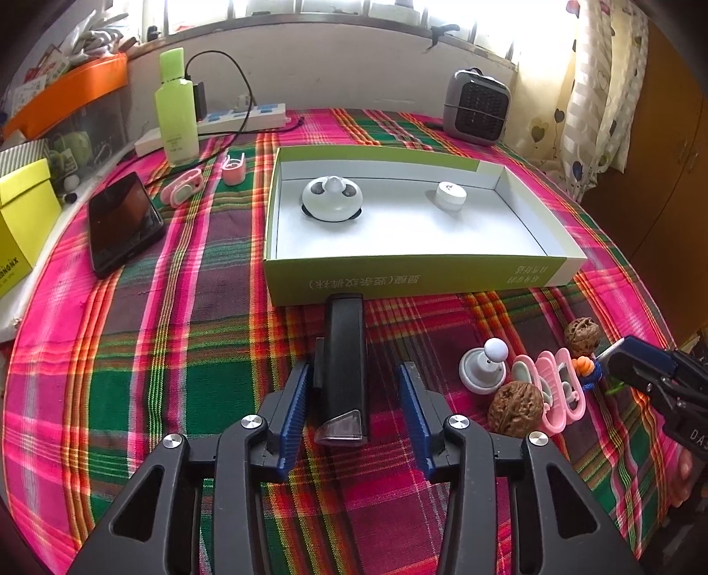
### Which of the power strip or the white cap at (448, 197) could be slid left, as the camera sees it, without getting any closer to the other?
the power strip

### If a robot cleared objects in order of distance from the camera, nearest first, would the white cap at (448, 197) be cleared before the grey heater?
yes

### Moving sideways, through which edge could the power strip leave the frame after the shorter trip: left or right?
left

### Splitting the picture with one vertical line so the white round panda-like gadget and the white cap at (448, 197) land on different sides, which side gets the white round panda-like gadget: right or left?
left

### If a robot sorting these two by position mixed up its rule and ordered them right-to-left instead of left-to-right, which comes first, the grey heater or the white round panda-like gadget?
the grey heater

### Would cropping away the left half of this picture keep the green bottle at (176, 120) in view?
no

